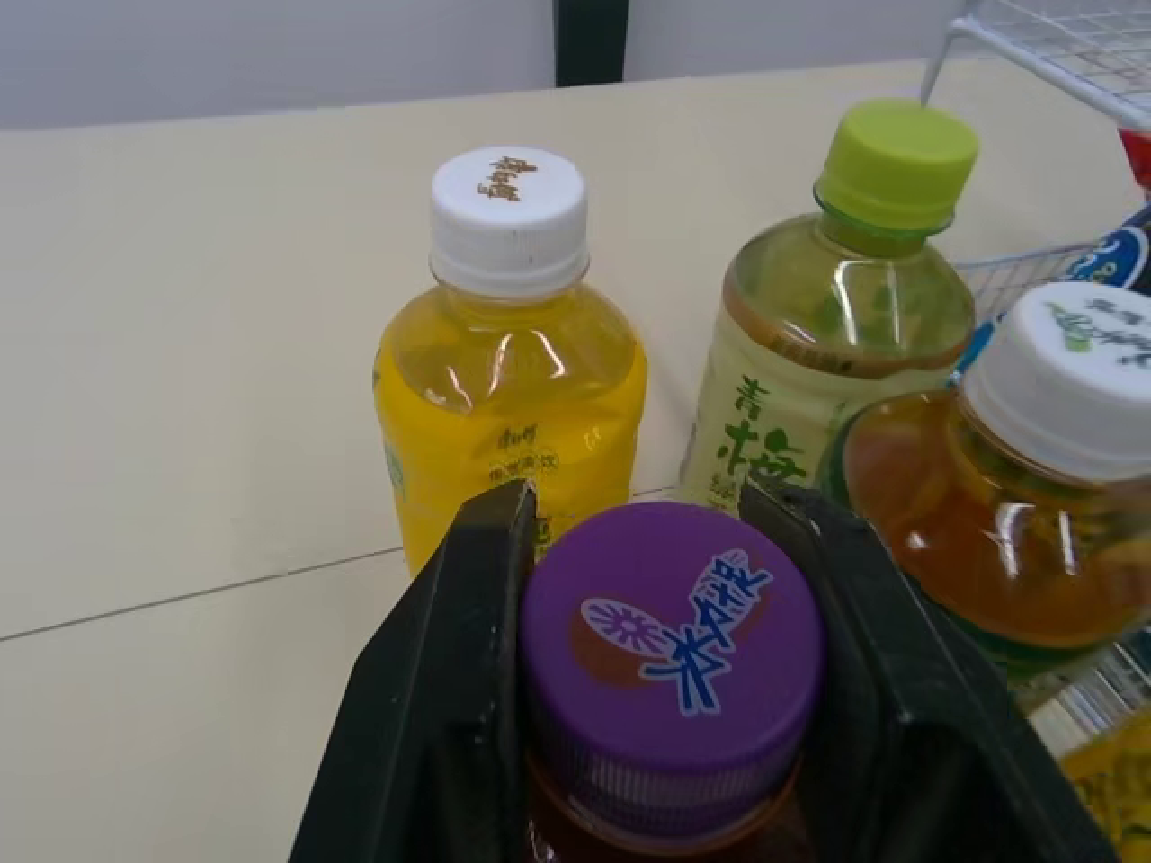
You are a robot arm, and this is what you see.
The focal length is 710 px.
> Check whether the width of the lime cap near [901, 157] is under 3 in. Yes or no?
yes
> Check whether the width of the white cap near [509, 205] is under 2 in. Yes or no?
yes
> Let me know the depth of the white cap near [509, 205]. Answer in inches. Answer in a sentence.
It's 4.8 in away.
